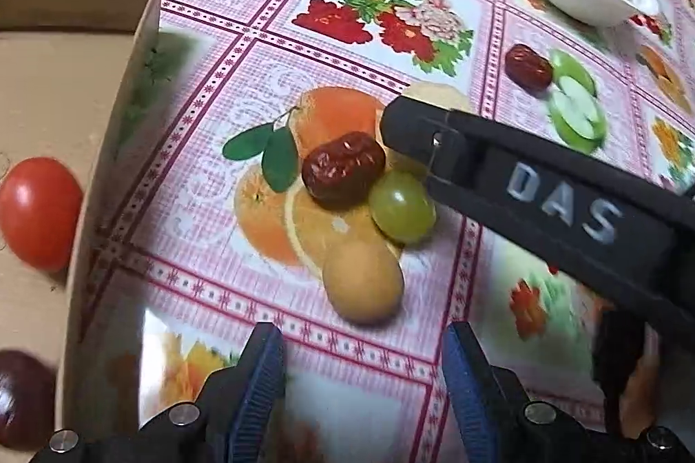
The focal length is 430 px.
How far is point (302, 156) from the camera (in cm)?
16.4
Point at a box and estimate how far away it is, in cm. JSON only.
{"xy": [61, 98], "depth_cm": 13.6}
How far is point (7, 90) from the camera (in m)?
0.128
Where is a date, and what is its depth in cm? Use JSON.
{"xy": [341, 169], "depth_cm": 14.5}
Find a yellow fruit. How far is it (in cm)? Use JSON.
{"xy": [363, 279], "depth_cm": 12.9}
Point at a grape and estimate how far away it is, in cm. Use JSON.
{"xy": [401, 207], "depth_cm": 14.8}
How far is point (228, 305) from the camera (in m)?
0.131
